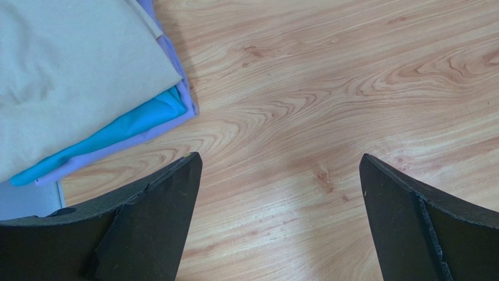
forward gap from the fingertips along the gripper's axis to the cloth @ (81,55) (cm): 15.1
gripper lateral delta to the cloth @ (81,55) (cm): 20.1 left
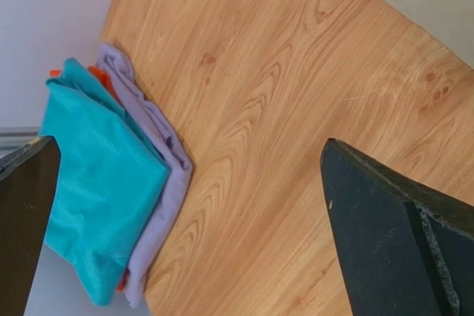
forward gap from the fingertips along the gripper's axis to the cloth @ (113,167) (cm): 18.2
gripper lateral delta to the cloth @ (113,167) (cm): 8.6 left
